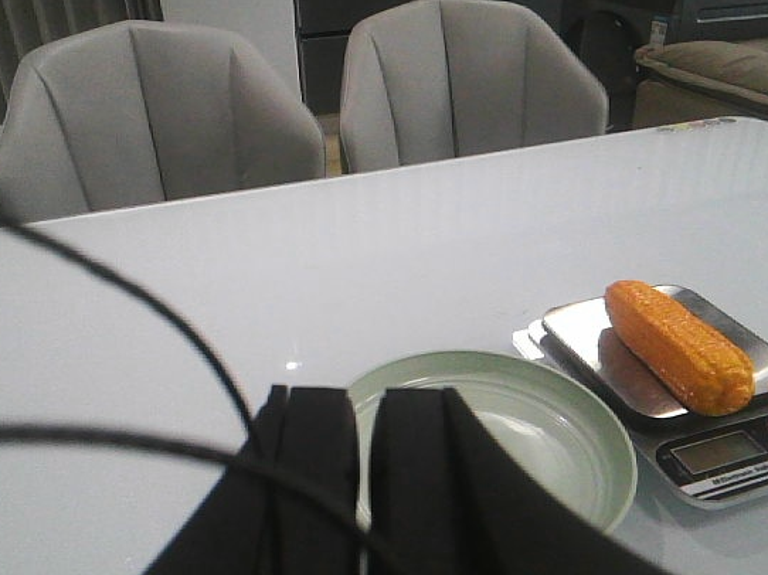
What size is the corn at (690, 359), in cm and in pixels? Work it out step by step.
Actual size: about 12.5 cm
Opposite edges: (606, 292), (746, 404)
Size in the image = sqrt((746 - 606)^2 + (404 - 292)^2) = 179 px
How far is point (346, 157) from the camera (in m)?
1.15
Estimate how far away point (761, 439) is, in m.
0.44
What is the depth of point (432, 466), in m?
0.09
